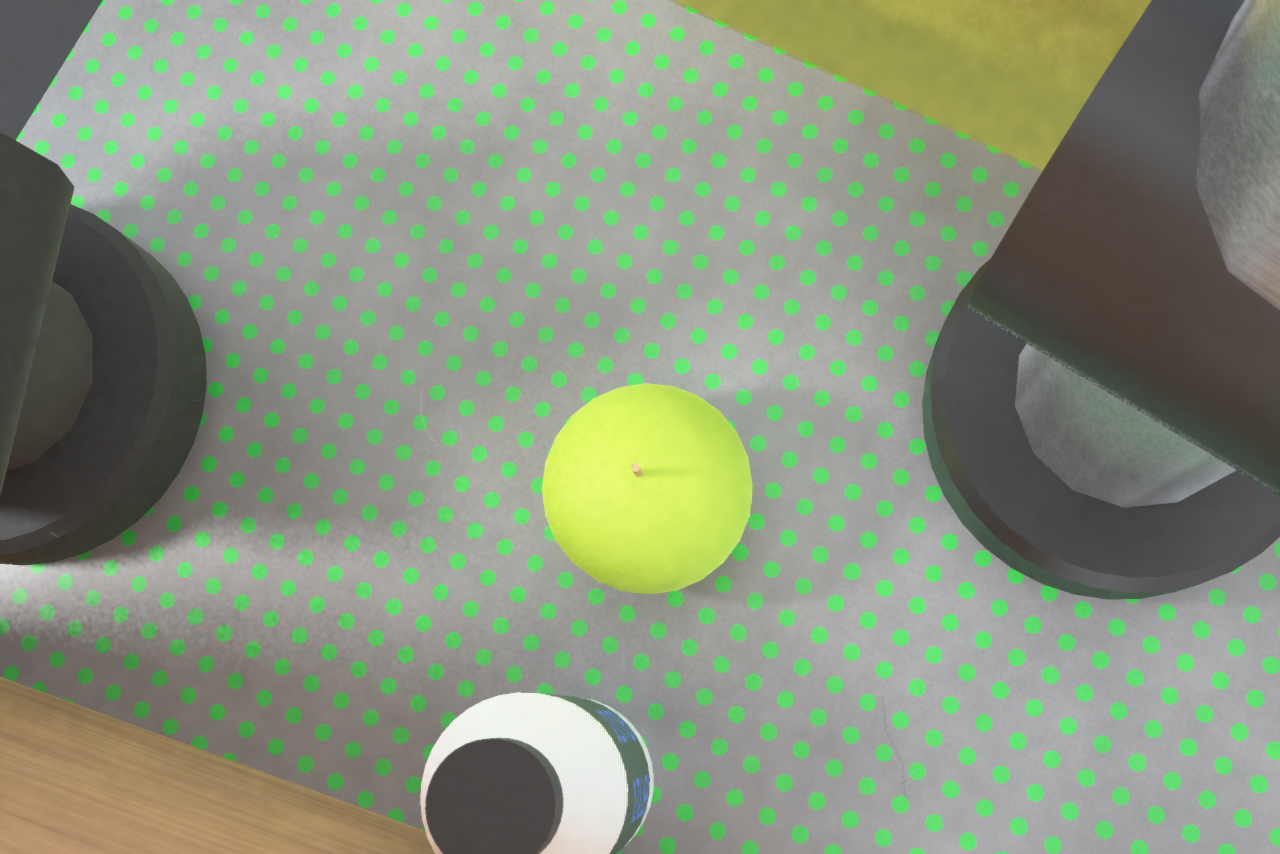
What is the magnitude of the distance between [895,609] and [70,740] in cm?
24.8

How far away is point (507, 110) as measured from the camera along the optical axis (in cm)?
51.8

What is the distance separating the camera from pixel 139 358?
47.6 cm

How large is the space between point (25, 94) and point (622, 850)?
121.2 cm

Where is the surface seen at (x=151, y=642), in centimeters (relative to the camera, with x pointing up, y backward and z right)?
(-7.1, -49.4, -16.1)

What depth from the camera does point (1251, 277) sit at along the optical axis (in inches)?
10.50

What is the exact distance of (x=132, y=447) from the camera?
471 millimetres

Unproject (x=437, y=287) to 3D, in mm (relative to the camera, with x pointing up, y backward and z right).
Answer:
(47, -508, -68)

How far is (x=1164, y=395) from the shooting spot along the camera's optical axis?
295 millimetres

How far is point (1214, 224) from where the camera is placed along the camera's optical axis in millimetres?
268

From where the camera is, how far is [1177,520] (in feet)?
1.43

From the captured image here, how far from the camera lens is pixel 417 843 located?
445 millimetres

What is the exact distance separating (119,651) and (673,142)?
25.0cm

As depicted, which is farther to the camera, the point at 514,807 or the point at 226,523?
the point at 226,523

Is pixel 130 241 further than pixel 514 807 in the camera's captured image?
Yes

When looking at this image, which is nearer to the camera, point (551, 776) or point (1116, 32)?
point (551, 776)

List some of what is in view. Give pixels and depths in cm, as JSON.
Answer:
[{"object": "bottle", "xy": [536, 778], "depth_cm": 34.2}]

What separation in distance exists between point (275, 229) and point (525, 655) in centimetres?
17.1
